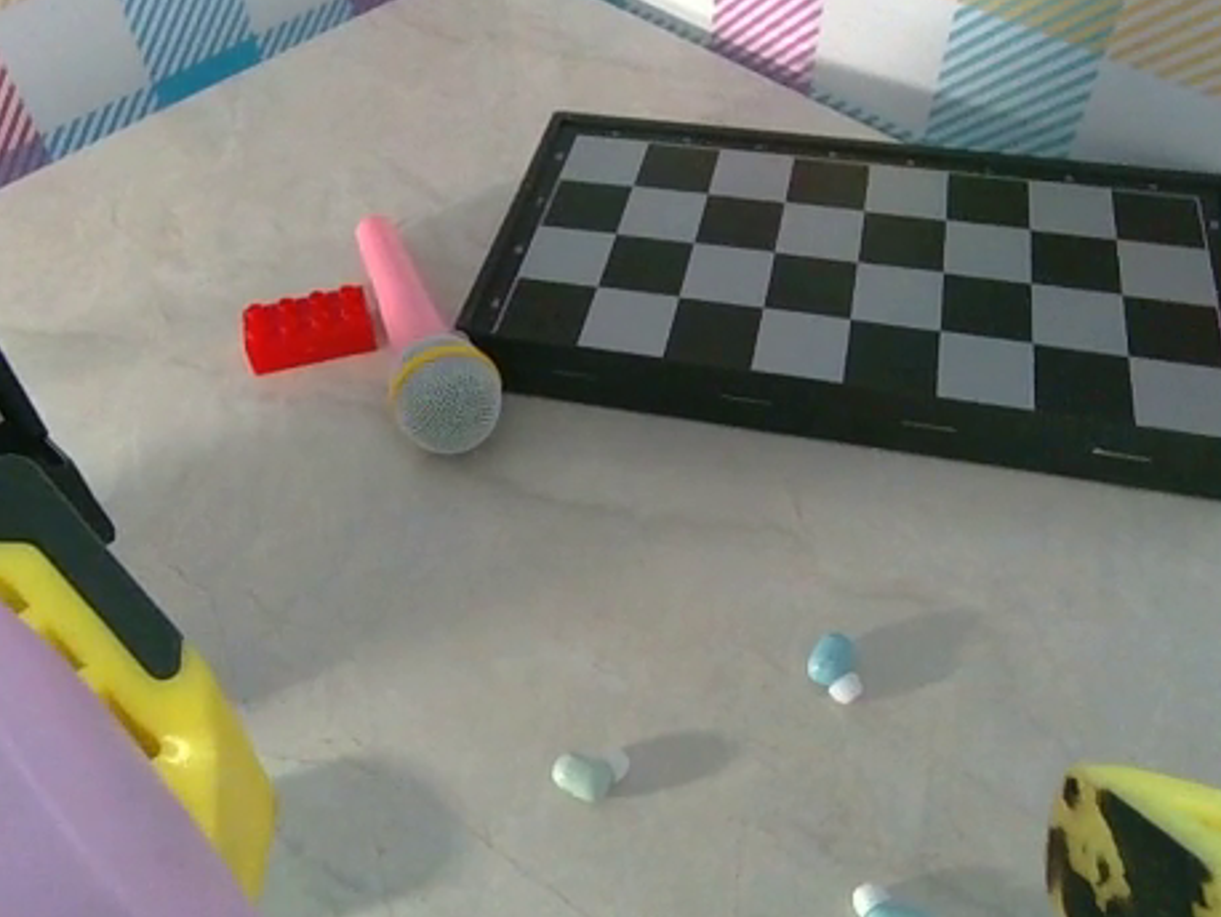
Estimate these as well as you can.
**Question:** If this scene were split into depth-ordered layers for compositing, would the layer for the lid sit above the layer for the red brick at (305, 331)?
**Answer:** Yes

**Question:** If a fog effect that thickens with distance were added to this image, which of the lid or the red brick at (305, 331) would look more washed out?
**Answer:** The red brick

**Question:** A horizontal line sweeps down the photo from the top edge. Which of the pink toy microphone or the lid does it touch first?
**Answer:** The pink toy microphone

**Question:** Treating the image as a 2D array with row 0 at the bottom, is the lid in a higher-numbered row than the pink toy microphone?
**Answer:** No

**Question:** To move the pink toy microphone toward the middle of the image, do I slide it right or left?
**Answer:** Right

